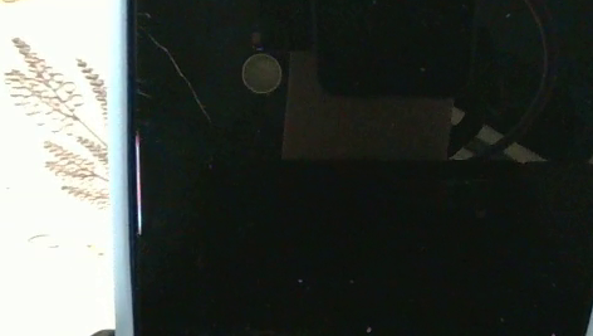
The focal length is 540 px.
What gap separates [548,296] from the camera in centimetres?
8.0

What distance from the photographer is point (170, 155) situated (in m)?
0.082

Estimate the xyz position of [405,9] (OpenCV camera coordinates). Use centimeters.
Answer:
(1.5, -2.2, 7.3)

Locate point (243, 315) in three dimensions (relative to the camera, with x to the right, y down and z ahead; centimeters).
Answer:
(-0.8, 2.3, 8.6)

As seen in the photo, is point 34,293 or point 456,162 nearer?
point 456,162

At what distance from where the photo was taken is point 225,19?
7.6cm

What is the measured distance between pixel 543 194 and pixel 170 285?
5.9 cm

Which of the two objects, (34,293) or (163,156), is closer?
(163,156)

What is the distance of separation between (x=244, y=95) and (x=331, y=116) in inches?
0.50

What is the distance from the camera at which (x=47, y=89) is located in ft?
0.302

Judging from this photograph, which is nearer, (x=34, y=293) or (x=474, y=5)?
(x=474, y=5)

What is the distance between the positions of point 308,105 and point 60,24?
43mm

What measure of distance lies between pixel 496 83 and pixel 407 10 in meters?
0.016

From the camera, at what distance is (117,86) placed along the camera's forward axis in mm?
82

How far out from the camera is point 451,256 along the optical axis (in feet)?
0.262

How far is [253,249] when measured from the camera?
84 mm

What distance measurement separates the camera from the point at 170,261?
8.6 cm

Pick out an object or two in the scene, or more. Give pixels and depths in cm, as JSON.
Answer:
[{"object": "blue-cased phone", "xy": [366, 170], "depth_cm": 7.9}]
